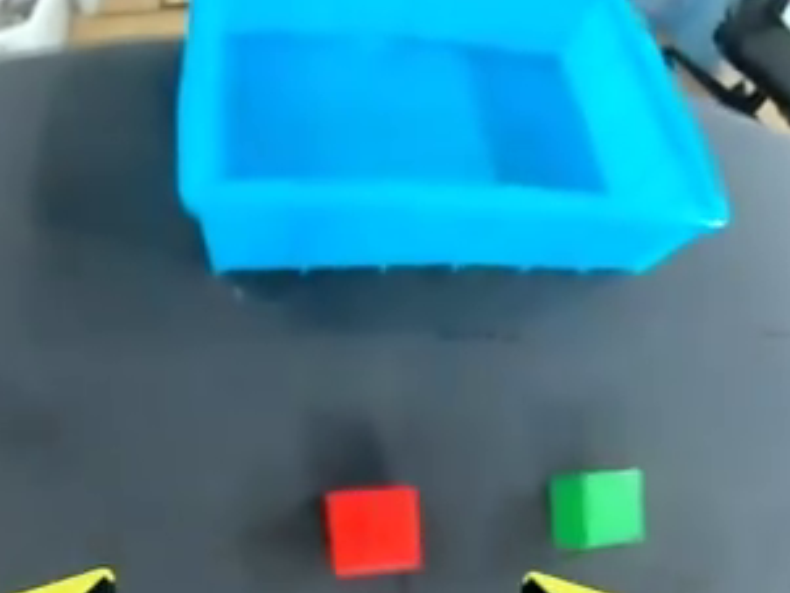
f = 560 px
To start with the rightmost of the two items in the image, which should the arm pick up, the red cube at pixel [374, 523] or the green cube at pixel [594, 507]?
the green cube
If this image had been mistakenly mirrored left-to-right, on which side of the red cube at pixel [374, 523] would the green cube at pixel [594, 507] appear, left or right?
left
